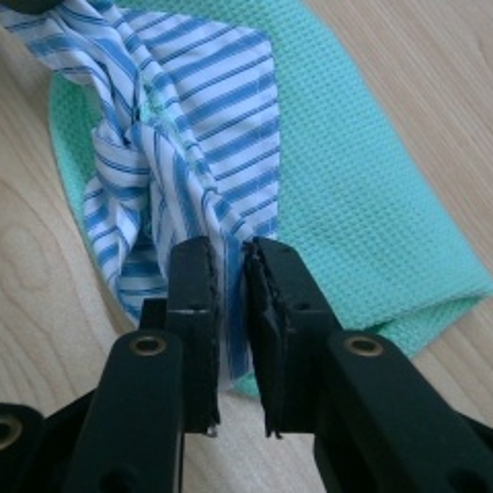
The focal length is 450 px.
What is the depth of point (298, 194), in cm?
15.0
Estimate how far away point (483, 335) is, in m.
0.157
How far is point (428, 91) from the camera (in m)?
0.195
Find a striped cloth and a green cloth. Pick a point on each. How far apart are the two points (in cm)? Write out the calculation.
Striped cloth: at (173, 70), depth ≈ 15.2 cm
Green cloth: at (366, 224), depth ≈ 14.6 cm
Difference across the image ≈ 8.3 cm
Depth difference = 15.2 - 14.6 = 0.6 cm
Straight-line distance = √(difference across the image² + depth difference²) = √(8.3² + 0.6²) = 8.3 cm
